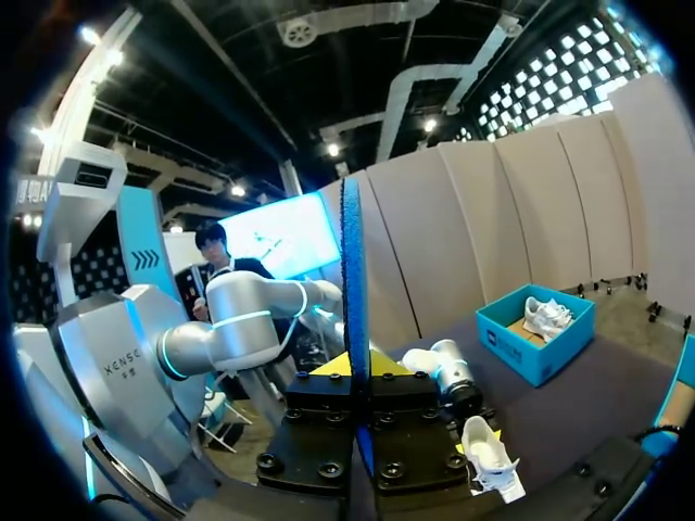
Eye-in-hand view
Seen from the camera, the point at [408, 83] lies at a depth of 11 feet.
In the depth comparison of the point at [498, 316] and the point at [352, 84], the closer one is the point at [498, 316].
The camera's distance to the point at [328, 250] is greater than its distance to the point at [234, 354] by 5 feet.
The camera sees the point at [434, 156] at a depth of 6 feet.
